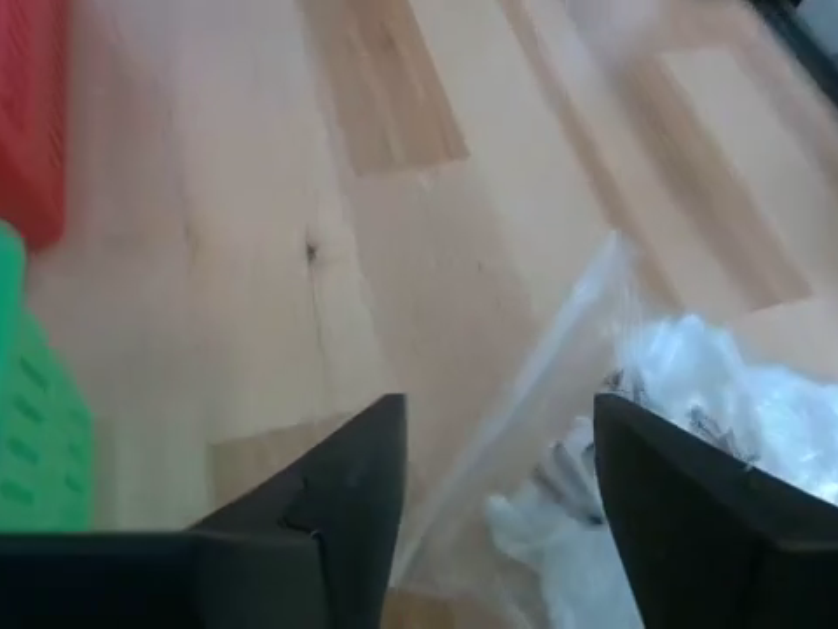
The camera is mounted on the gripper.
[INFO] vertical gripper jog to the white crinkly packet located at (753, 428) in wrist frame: Down: 0.9 cm
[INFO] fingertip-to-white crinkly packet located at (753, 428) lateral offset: Right: 5.5 cm
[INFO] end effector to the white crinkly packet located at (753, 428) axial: 1.2 cm
